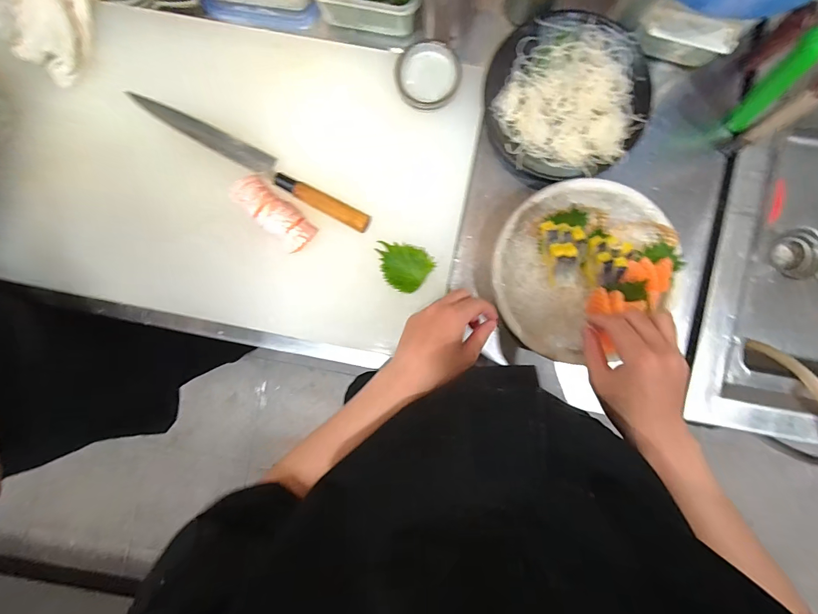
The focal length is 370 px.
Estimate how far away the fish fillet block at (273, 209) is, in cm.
47.7
